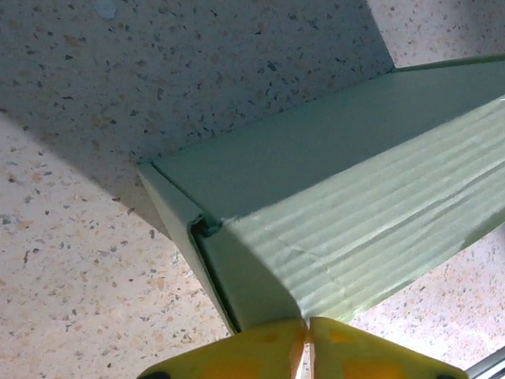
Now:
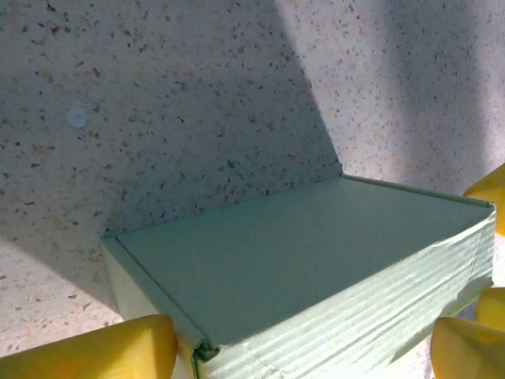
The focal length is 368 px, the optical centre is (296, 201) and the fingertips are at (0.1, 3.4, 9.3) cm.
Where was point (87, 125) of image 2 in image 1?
[116, 16]
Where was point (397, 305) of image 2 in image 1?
[459, 178]
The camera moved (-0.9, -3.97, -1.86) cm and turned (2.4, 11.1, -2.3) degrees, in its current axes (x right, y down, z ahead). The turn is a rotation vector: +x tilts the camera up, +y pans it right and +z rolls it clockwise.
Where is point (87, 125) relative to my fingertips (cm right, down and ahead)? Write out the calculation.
Match in image 1: (116, 16)
Lens distortion: small
Corrected for the turn = (116, 16) rotated by (-2.4, -11.1, 2.3) degrees = (31, 5)
Disparity in y = 5 - 125 = -120 px
Pixels from centre = 5 - 201 = -196 px
Depth = (focal length * move down - pixels from centre * move ahead) / disparity = (368 * (-3.97) - (-196) * (-1.86)) / (-120) = (-1460.96 - 364.56) / (-120) = -1825.52 / (-120) = 15.2 cm
Right of the camera ≈ -8.8 cm
Down from the camera ≈ -3.1 cm
From the fingertips = (right, down, depth) - fingertips = (-8.8, -3.1, 15.2) - (0.1, 3.4, 9.3) = (-8.9, -6.5, 5.9) cm
Would the fingertips close on that exact spot? no
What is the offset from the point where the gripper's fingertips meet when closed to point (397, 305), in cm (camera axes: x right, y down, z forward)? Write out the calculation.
Match in image 1: (459, 178)
Lens distortion: small
Corrected for the turn = (459, 178) rotated by (-2.4, -11.1, 2.3) degrees = (380, 199)
Disparity in y = 199 - 305 = -106 px
Pixels from centre = 199 - 201 = -2 px
Depth = (focal length * move down - pixels from centre * move ahead) / disparity = (368 * (-3.97) - (-2) * (-1.86)) / (-106) = (-1460.96 - 3.72) / (-106) = -1464.68 / (-106) = 13.8 cm
Right of the camera = (x - centre x) * depth / focal length = (397 - 296) * 13.8 / 368 = 3.8 cm
Down from the camera = (y - centre y) * depth / focal length = (305 - 201) * 13.8 / 368 = 3.9 cm
From the fingertips = (right, down, depth) - fingertips = (3.8, 3.9, 13.8) - (0.1, 3.4, 9.3) = (3.7, 0.5, 4.5) cm
Would the fingertips close on that exact spot? no
